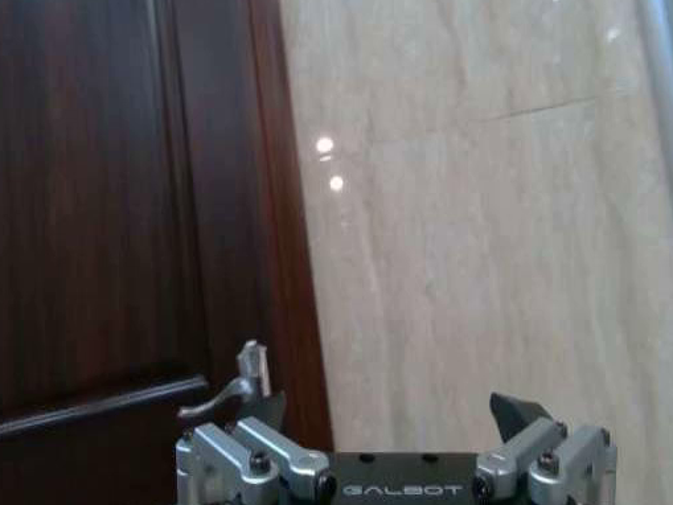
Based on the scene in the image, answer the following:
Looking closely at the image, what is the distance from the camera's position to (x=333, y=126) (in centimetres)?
59.2

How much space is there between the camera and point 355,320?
56.2cm

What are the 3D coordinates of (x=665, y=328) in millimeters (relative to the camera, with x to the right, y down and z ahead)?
(434, 75, 535)

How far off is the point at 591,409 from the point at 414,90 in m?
0.393

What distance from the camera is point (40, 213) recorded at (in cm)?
70.5

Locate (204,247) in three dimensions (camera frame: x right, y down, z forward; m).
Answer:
(-0.204, -0.005, 0.683)

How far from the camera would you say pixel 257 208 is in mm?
583

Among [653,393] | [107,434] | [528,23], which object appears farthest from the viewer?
[107,434]

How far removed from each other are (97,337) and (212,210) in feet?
0.743

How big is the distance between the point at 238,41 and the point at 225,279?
26.1 cm

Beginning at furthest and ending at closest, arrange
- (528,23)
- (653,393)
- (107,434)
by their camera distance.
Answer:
(107,434) → (528,23) → (653,393)

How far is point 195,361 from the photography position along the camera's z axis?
66.7cm

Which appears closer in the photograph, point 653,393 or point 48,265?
point 653,393

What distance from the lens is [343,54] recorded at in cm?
60.1

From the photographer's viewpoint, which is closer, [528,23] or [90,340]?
[528,23]

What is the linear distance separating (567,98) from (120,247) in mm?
682

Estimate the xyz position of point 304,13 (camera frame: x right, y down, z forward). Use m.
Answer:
(-0.044, -0.250, 0.610)

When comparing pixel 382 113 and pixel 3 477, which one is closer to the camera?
pixel 382 113

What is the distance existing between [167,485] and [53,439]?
181 millimetres

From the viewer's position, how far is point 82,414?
669 mm

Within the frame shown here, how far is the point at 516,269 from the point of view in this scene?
55.5 cm

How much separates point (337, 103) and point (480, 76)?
0.200m

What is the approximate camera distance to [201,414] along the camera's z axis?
0.609m
